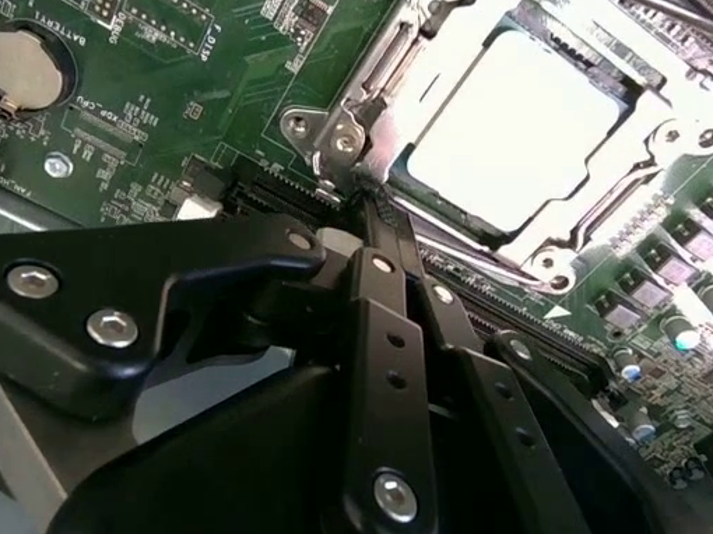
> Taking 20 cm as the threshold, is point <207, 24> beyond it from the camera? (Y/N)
N
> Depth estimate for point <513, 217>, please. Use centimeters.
approximately 15.6 cm
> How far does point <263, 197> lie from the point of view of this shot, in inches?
approximately 6.1 in
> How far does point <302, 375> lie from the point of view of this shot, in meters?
approximately 0.088 m
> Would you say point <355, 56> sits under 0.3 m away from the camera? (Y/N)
Y
